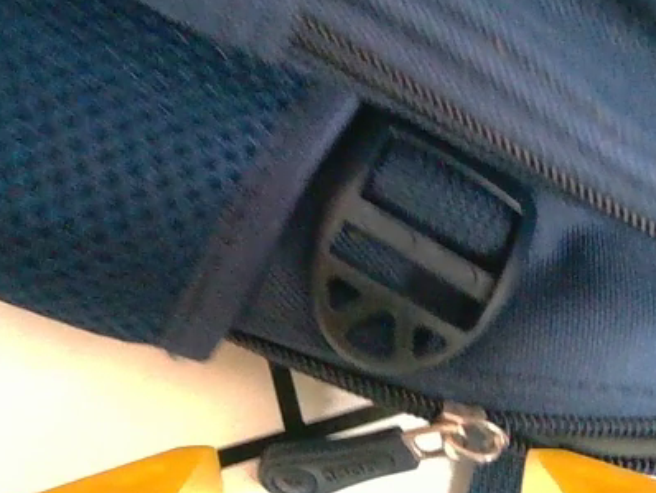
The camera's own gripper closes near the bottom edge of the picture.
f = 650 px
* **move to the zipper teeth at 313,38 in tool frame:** left 0.8 cm / up 5.8 cm / forward 1.8 cm
